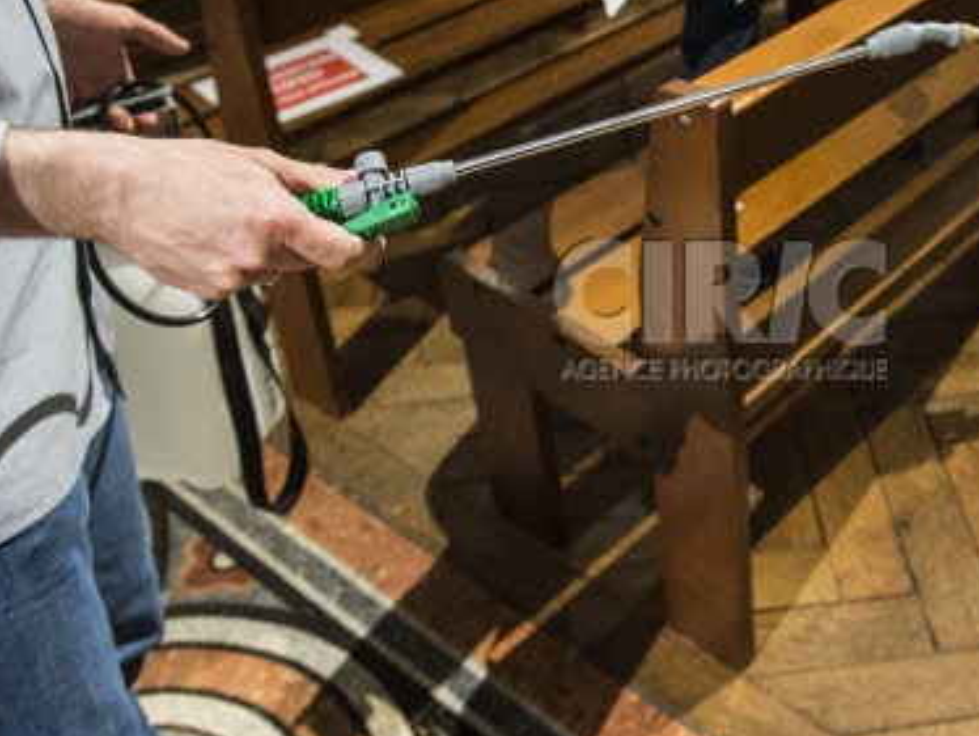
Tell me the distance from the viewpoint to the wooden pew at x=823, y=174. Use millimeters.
Around 2252 millimeters.
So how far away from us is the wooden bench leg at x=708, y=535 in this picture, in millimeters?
Around 2069 millimeters.
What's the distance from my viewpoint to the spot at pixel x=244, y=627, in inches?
Around 86.8 inches.
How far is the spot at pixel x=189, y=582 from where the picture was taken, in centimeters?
Around 227.7 centimeters.
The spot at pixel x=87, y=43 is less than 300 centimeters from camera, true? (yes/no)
Yes.
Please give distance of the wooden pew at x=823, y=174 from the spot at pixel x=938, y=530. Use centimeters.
Around 47.7 centimeters.
